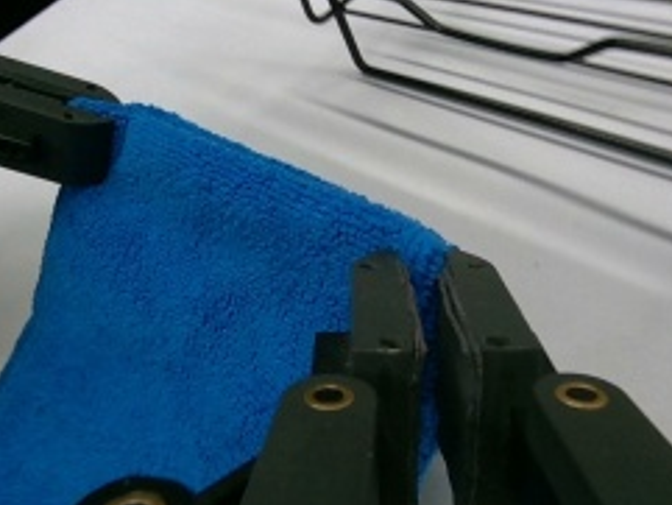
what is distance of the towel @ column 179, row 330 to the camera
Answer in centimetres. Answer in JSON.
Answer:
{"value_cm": 16.3}
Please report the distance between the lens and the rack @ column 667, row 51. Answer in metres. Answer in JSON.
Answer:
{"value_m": 0.209}
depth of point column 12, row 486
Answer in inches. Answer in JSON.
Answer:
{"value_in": 6.8}
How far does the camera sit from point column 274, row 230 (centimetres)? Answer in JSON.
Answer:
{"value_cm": 14.1}
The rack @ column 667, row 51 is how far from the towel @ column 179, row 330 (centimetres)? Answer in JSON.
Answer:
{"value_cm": 18.9}
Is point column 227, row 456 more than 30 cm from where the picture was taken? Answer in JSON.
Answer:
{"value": false}
